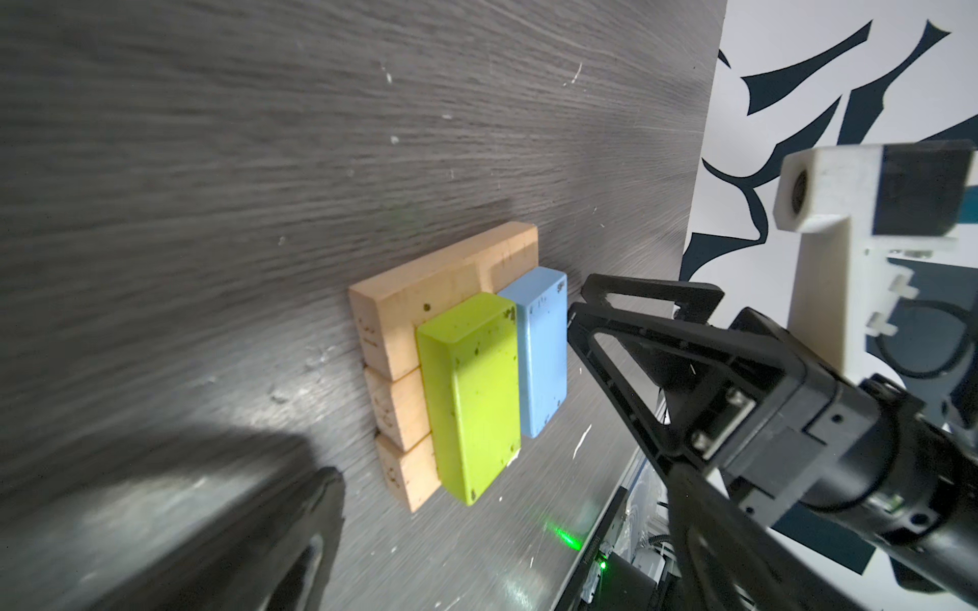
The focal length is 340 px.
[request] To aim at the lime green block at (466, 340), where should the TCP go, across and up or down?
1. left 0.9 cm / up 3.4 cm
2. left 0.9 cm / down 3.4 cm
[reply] 1
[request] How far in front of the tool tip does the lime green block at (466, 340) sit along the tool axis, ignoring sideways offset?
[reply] 1.8 cm.
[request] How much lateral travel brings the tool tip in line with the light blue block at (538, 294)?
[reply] Right 1.4 cm.
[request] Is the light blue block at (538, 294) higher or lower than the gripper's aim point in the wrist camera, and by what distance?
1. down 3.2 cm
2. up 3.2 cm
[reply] 2
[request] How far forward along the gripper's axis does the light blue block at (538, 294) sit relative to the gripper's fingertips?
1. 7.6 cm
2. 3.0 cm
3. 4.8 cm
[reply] 3
